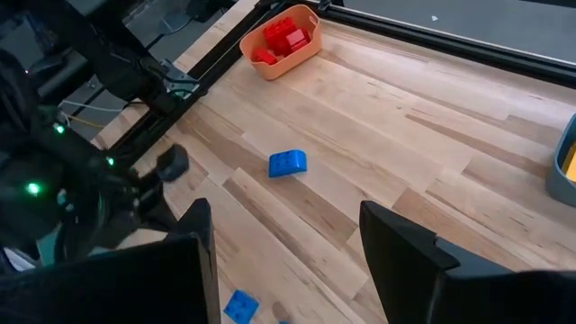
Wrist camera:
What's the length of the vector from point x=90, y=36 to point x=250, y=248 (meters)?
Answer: ~0.421 meters
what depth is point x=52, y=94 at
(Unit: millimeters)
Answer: ~808 millimeters
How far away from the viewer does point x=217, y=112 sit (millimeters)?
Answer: ~605 millimeters
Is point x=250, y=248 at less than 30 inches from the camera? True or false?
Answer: True
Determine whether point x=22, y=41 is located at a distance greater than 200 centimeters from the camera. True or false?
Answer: False
